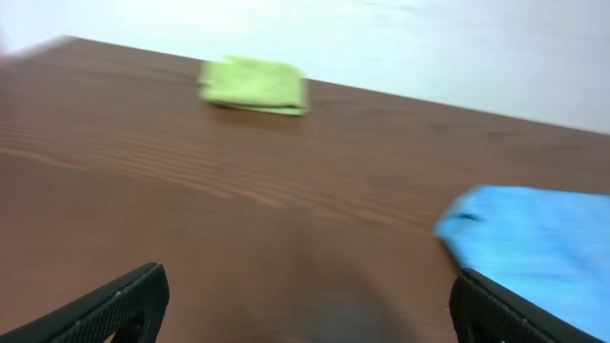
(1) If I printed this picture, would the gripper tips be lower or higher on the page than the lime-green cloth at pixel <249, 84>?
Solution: Lower
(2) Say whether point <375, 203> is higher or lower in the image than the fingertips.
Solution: Higher
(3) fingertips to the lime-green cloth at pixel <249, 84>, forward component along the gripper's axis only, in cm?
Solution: 40.8 centimetres
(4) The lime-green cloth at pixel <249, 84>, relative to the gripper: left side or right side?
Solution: Left
